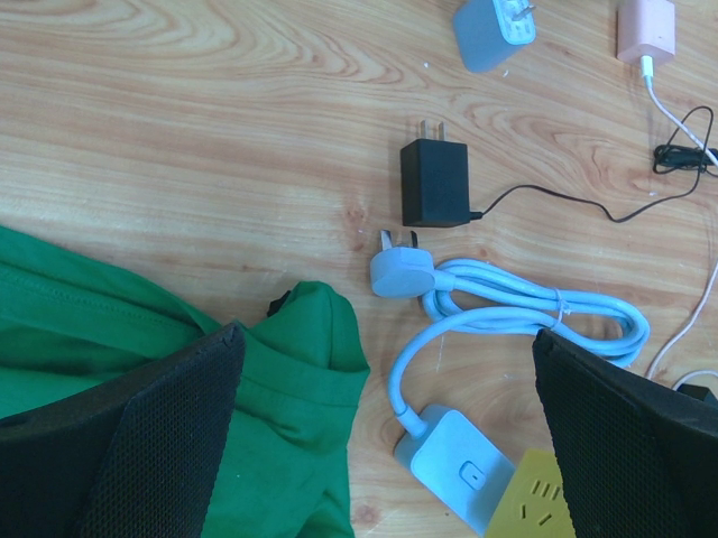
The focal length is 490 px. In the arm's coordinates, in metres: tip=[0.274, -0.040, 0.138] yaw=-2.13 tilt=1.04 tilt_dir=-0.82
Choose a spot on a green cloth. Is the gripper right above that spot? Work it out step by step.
Green cloth: pixel (34, 322)
Where the gripper would land: (306, 330)
Offset right in the picture ≈ -0.116 m
Offset up in the picture ≈ 0.001 m
Picture right, in the arm's axes = (cos(yaw), sin(yaw)) = (cos(-2.13), sin(-2.13)) = (-0.531, -0.848)
Picture up, in the arm's axes = (-sin(yaw), cos(yaw)) = (0.848, -0.531)
Move = offset right · picture right + offset up · picture up = -0.116 · (-0.531, -0.848) + 0.001 · (0.848, -0.531) = (0.062, 0.098) m
New position = tip + move = (0.274, -0.040) + (0.062, 0.098) = (0.336, 0.058) m
Length of the move = √(0.062² + 0.098²) = 0.116 m
Lined up (within 0.02 m)? 0.116 ≥ 0.02, so no
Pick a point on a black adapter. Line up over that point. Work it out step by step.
Black adapter: pixel (433, 159)
Where the gripper would land: (306, 330)
Offset right in the picture ≈ 0.072 m
Offset up in the picture ≈ 0.100 m
Picture right, in the arm's axes = (cos(yaw), sin(yaw)) = (cos(-2.13), sin(-2.13)) = (-0.531, -0.848)
Picture up, in the arm's axes = (-sin(yaw), cos(yaw)) = (0.848, -0.531)
Move = offset right · picture right + offset up · picture up = 0.072 · (-0.531, -0.848) + 0.100 · (0.848, -0.531) = (0.047, -0.114) m
New position = tip + move = (0.274, -0.040) + (0.047, -0.114) = (0.321, -0.154) m
Length of the move = √(0.047² + (-0.114)²) = 0.123 m
Lined up before moving (within 0.02 m)? 0.123 ≥ 0.02, so no
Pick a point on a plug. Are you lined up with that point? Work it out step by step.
Plug: pixel (493, 22)
Where the gripper would land: (306, 330)
Offset right in the picture ≈ 0.104 m
Offset up in the picture ≈ 0.187 m
Picture right, in the arm's axes = (cos(yaw), sin(yaw)) = (cos(-2.13), sin(-2.13)) = (-0.531, -0.848)
Picture up, in the arm's axes = (-sin(yaw), cos(yaw)) = (0.848, -0.531)
Move = offset right · picture right + offset up · picture up = 0.104 · (-0.531, -0.848) + 0.187 · (0.848, -0.531) = (0.103, -0.187) m
New position = tip + move = (0.274, -0.040) + (0.103, -0.187) = (0.377, -0.227) m
Length of the move = √(0.103² + (-0.187)²) = 0.213 m
Lined up (within 0.02 m)? 0.213 ≥ 0.02, so no
